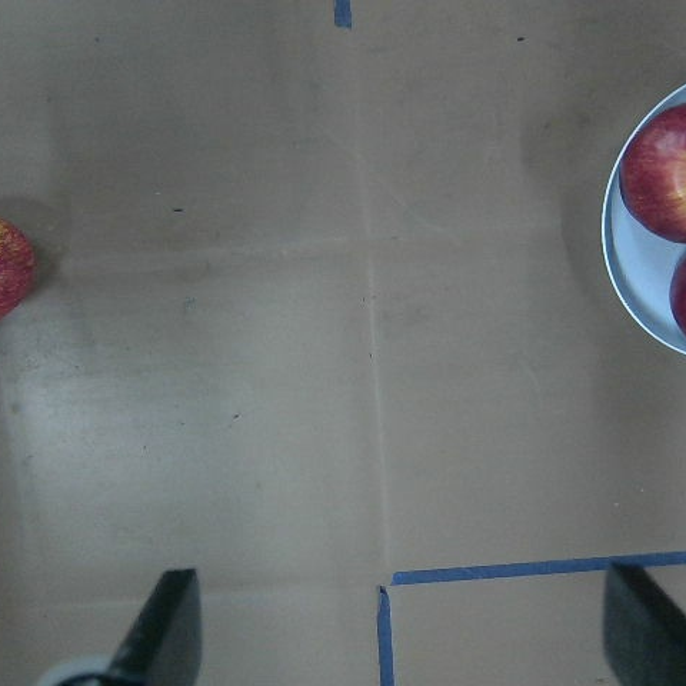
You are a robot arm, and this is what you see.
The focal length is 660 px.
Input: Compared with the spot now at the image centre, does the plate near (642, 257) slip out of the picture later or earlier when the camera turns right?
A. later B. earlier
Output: A.
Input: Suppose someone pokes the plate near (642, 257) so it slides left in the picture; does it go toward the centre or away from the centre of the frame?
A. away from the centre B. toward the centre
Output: B.
